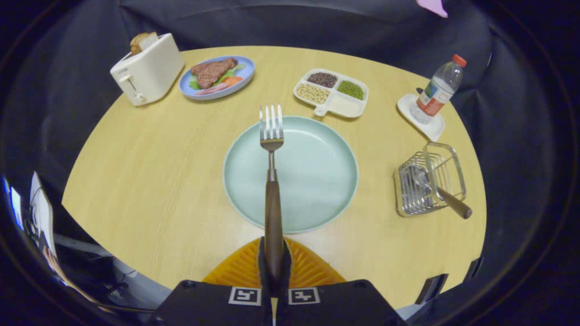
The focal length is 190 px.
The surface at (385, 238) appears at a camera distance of 24.0 centimetres.
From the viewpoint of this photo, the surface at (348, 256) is 22.8 centimetres away.
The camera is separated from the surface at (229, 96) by 38.3 centimetres.
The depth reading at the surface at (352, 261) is 22.4 centimetres.
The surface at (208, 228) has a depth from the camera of 24.3 centimetres.
